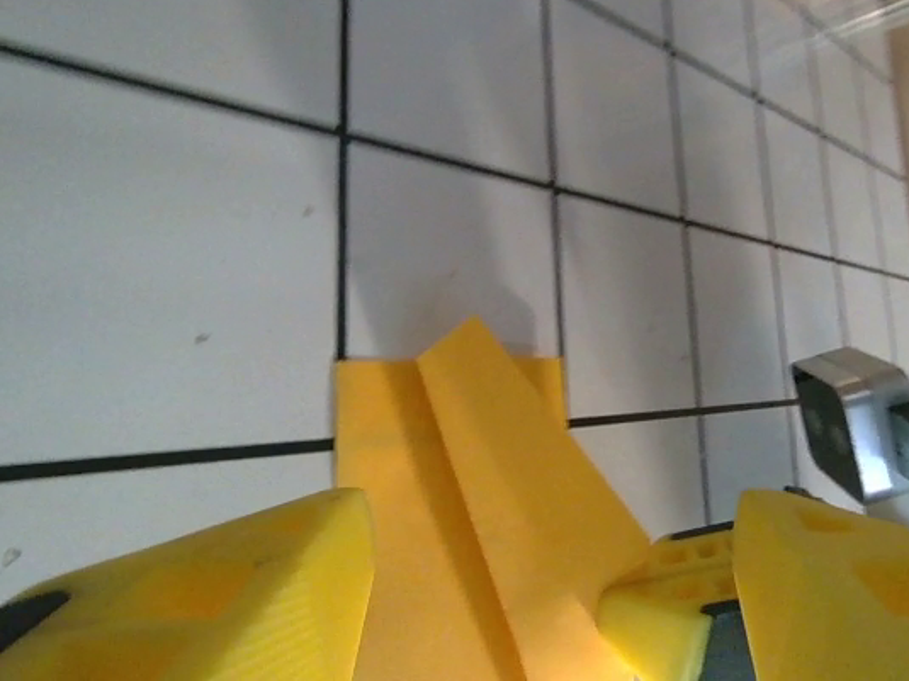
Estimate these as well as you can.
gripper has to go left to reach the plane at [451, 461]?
Yes.
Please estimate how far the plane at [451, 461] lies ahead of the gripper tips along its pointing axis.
Approximately 0.105m.
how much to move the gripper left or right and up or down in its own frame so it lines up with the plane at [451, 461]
Left: 0.032m / down: 0.082m.
